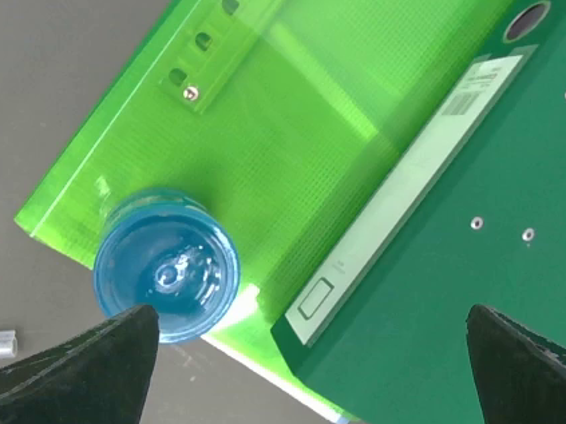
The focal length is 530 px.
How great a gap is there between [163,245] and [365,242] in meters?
0.108

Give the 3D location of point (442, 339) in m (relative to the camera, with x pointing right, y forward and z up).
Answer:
(0.083, 0.265, -0.066)

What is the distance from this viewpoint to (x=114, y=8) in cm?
29.0

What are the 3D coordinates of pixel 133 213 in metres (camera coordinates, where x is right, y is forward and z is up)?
(-0.065, 0.235, -0.001)

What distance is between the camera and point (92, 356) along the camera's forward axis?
108 millimetres

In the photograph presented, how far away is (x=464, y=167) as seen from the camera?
257 mm

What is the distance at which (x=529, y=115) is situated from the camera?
259 millimetres

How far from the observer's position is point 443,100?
31.5 cm

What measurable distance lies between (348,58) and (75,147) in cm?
16.1

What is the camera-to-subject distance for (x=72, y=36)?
28.8 centimetres

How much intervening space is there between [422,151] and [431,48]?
7.3cm

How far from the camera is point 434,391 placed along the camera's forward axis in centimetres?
26.8

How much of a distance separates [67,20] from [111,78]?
3.4 centimetres

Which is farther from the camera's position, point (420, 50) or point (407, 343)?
point (420, 50)

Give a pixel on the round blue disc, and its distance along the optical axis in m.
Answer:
[167, 281], 0.238 m

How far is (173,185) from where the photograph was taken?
303 millimetres

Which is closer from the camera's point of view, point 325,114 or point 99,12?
point 99,12

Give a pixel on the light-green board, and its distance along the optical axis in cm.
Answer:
(297,95), 31.1 cm

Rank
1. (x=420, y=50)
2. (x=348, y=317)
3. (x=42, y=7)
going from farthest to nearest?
1. (x=420, y=50)
2. (x=42, y=7)
3. (x=348, y=317)
